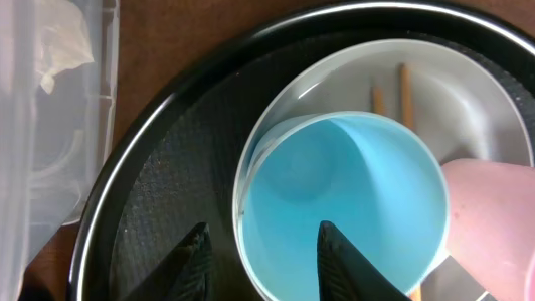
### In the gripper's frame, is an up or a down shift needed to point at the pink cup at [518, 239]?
down

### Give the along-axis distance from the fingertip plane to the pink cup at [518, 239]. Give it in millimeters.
approx. 28 mm

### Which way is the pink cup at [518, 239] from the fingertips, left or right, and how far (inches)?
4.1 in to the right

